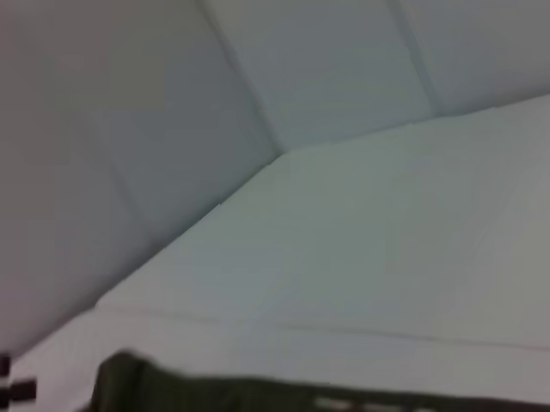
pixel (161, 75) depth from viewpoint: 100.0 centimetres
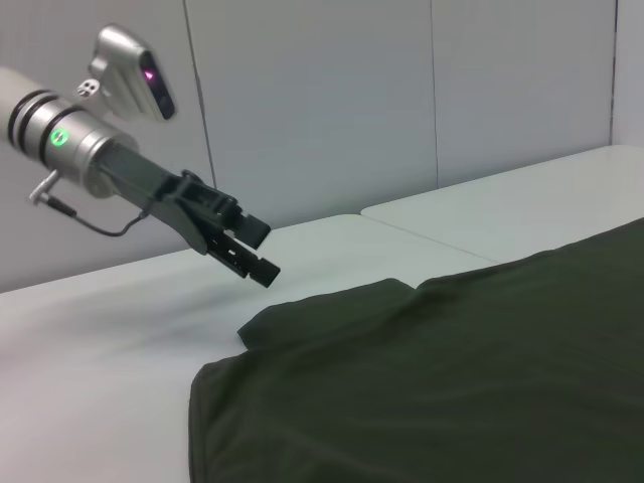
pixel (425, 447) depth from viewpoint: 37.4 centimetres
